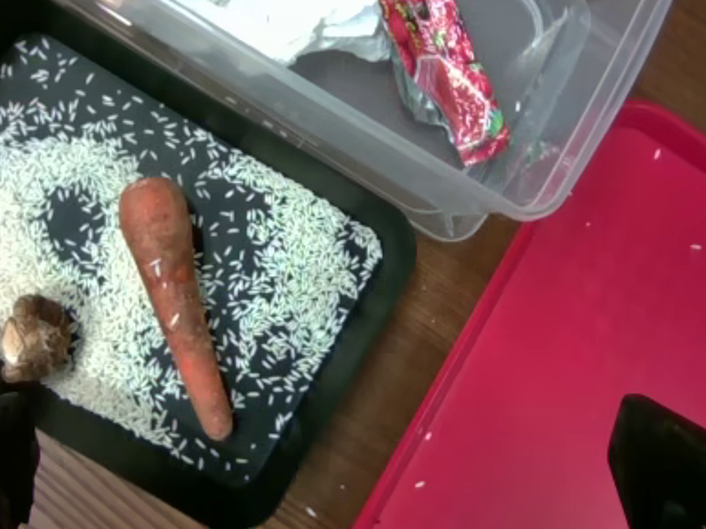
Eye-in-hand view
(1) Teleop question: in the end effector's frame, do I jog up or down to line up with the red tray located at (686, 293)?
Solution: Down
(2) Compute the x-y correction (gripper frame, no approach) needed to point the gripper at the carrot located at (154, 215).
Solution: 8.9 centimeters left, then 6.2 centimeters down
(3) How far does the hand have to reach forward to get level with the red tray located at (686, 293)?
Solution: 24.4 centimeters
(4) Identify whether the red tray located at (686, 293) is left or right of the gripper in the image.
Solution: Right
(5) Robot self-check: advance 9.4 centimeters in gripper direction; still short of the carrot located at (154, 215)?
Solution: Yes
